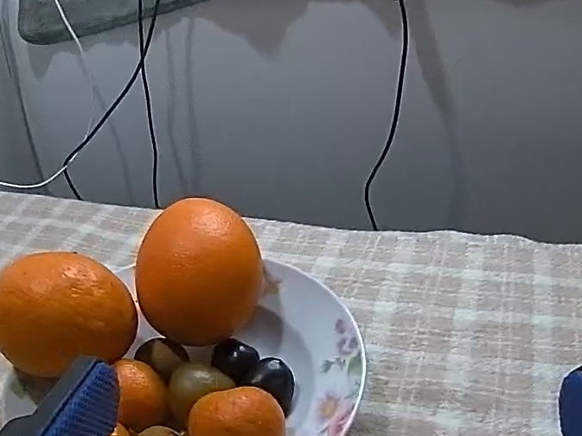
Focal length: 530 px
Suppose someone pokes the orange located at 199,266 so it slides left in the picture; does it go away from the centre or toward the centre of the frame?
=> away from the centre
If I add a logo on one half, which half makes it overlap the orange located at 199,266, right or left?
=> left
